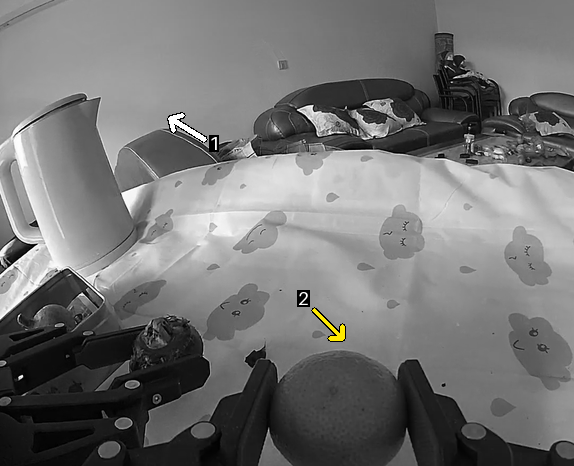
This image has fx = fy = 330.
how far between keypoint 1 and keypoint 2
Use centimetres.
256.6
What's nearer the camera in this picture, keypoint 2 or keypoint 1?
keypoint 2
